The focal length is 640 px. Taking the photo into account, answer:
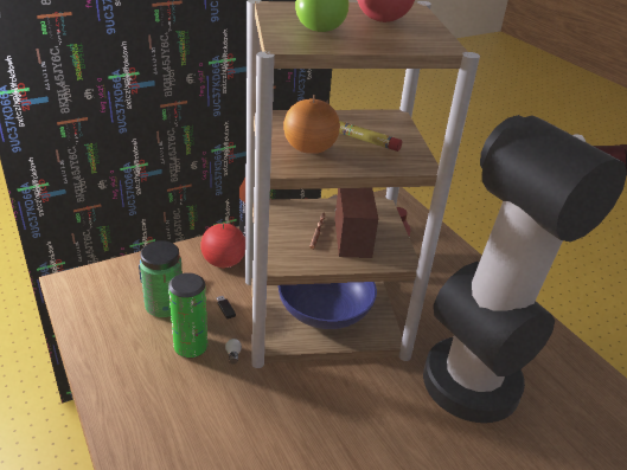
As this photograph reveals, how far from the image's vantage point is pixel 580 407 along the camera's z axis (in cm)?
96.1

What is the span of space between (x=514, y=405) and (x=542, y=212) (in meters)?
0.329

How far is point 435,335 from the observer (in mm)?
1059

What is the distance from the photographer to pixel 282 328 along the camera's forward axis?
3.358ft

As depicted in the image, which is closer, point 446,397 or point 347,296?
point 446,397

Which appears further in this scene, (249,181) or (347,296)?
(347,296)

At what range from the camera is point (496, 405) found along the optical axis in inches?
35.74

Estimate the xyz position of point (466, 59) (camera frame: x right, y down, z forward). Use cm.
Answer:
(17.1, -19.6, 71.9)

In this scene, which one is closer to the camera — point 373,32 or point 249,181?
point 373,32

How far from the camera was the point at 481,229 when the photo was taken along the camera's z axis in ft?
8.529

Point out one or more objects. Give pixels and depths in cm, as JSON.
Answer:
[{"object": "marker", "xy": [370, 136], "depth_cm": 86.4}, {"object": "block", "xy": [356, 223], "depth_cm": 89.0}, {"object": "jar", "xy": [159, 275], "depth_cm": 98.4}, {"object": "can", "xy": [189, 314], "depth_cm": 92.0}]

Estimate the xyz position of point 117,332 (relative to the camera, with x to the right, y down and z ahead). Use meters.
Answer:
(-0.314, 0.156, 1.012)

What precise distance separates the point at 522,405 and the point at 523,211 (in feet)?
1.116

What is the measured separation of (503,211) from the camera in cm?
80.1

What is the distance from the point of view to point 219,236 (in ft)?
3.655

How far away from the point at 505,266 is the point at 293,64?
0.364m

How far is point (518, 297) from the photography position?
2.703 ft

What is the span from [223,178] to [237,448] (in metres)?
0.874
